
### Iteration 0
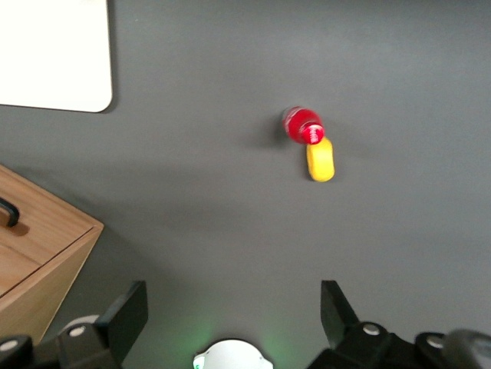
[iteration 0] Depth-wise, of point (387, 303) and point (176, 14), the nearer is point (176, 14).

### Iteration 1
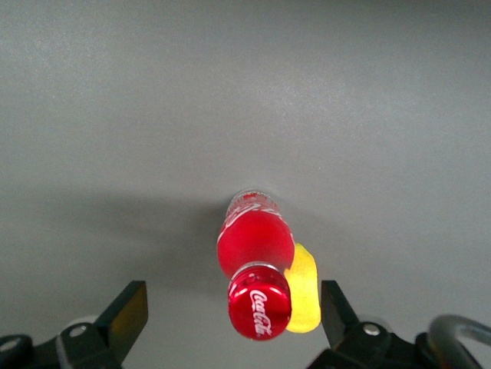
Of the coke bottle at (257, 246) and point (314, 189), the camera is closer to the coke bottle at (257, 246).
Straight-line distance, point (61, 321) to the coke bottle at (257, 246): 10.9 inches.
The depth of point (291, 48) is 10.8 inches.
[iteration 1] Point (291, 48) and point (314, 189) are 5.3 inches apart.
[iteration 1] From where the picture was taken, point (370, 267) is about 11.9 inches away.

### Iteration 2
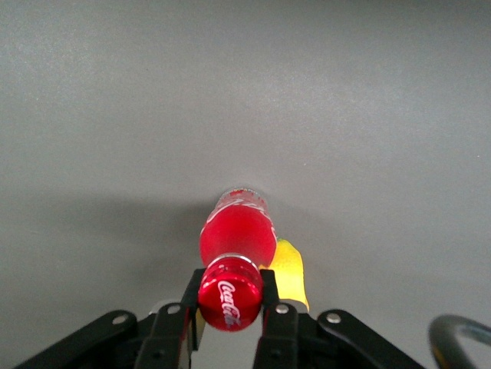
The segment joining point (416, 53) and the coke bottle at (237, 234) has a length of 10.0 inches.
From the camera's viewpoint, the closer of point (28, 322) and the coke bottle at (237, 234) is the coke bottle at (237, 234).
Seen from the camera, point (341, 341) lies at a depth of 3.6 inches.

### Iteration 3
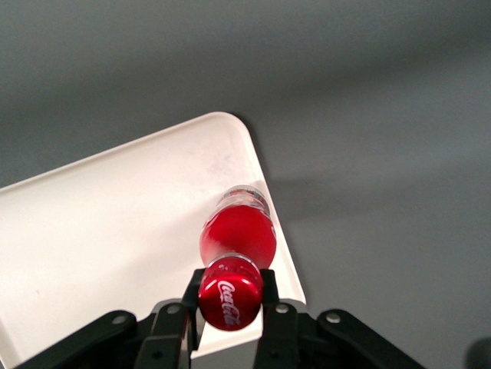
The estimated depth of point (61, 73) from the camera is 12.3 inches.
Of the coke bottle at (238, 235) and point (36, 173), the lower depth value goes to the coke bottle at (238, 235).
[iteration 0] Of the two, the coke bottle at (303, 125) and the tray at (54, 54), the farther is the tray.
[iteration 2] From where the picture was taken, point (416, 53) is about 11.0 inches away.
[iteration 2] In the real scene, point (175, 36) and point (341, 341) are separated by 11.0 inches, point to point.
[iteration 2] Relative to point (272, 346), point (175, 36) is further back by 7.6 inches.
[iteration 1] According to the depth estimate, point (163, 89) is 11.0 inches from the camera.
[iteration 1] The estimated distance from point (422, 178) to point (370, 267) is 4.1 inches.
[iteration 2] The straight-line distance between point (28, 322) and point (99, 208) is 5.8 inches.
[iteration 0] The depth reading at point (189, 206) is 23.1 inches.
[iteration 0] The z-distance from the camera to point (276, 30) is 19.2 inches.
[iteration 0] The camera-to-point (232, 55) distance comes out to 19.7 inches.
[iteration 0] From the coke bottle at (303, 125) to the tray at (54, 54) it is 17.9 inches.
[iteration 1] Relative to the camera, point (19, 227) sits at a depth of 11.6 inches.
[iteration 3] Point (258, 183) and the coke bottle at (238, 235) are 6.4 inches apart.
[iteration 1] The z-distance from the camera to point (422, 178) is 11.5 inches.
